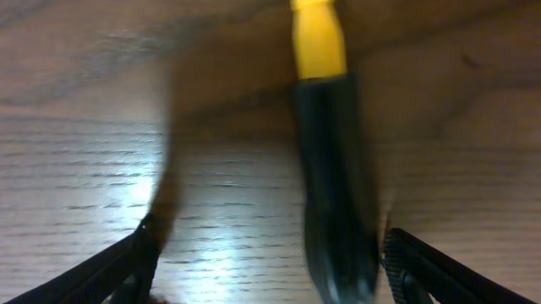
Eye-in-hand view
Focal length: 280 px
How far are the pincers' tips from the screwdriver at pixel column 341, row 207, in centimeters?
Close to 3.5 cm.

